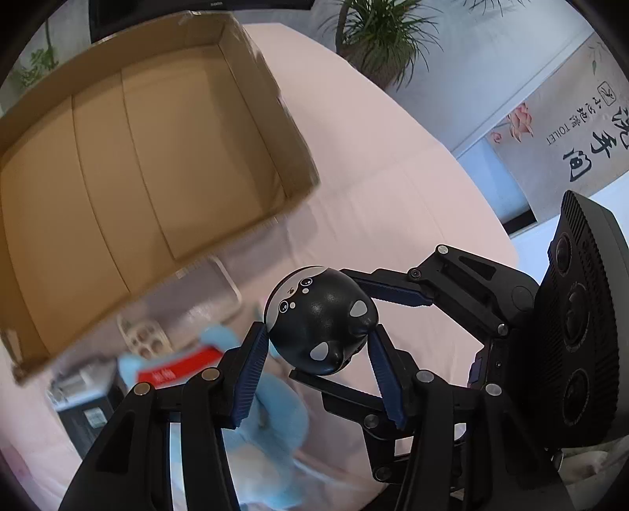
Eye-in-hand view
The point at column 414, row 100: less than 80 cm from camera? no
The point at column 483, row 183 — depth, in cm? I'd estimate 157.6 cm.
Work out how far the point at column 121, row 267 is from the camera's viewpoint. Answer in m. 0.224 m from the camera.
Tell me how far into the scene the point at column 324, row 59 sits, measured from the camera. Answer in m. Estimated at 0.540 m.
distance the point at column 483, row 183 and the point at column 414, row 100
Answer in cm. Looks like 89.1 cm.
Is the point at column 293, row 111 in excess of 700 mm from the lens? no
